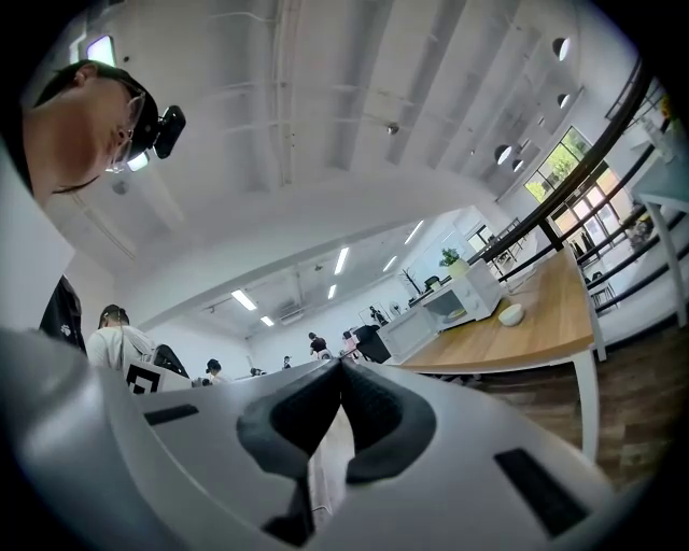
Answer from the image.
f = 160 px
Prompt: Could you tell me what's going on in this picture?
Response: A fisheye view over a gripper's dark fingertips shows a person in a cap and glasses leaning in at the left, a wooden-topped table with a white appliance at the right, and other people further back in a bright, high-ceilinged room.

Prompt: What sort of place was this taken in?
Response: A large, white-walled indoor workspace

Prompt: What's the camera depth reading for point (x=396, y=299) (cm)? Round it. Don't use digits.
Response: Six hundred twelve centimetres

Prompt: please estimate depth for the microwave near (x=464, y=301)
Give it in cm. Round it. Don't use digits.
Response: Seventy-two centimetres

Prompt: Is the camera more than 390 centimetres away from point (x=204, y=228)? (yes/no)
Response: No

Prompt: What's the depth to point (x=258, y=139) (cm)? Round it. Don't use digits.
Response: One hundred forty-four centimetres

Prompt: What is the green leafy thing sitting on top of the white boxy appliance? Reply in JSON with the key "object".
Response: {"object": "potted plant"}

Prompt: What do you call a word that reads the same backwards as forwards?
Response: A palindrome

